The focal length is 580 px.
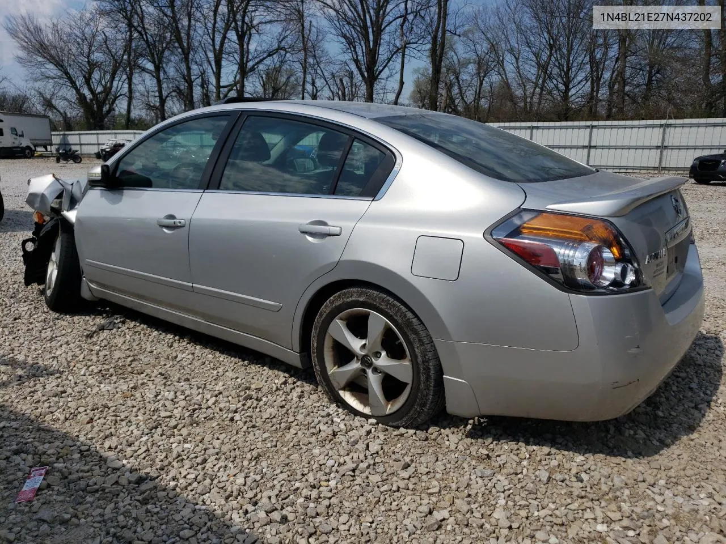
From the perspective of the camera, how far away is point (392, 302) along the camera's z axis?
8.40ft

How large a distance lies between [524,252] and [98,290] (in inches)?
129

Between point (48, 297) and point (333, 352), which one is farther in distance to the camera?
point (48, 297)

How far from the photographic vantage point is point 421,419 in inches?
104

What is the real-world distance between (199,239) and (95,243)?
48.9 inches

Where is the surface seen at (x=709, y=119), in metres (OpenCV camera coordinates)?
(12.06, -5.30, 20.20)

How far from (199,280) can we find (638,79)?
113 ft

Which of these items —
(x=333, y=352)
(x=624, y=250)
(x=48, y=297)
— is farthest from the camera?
(x=48, y=297)

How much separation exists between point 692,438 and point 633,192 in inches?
46.7

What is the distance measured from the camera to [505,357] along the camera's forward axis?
2.33 m

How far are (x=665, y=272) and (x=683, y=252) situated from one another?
45 cm

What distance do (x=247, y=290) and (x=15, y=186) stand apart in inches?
668

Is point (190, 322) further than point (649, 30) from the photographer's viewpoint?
No

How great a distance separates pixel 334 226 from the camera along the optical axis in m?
2.73

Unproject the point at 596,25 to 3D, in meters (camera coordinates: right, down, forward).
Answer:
(12.96, -13.69, 32.22)

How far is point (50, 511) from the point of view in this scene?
228 cm

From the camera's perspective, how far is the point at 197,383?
338 centimetres

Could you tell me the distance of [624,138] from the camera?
21.6m

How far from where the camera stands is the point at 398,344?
2.72 metres

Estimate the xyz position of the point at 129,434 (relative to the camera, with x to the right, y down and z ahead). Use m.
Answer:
(-1.15, 0.80, 2.85)

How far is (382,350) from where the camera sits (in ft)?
8.84

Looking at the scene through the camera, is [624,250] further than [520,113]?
No

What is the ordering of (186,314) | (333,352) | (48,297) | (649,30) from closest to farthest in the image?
(333,352), (186,314), (48,297), (649,30)
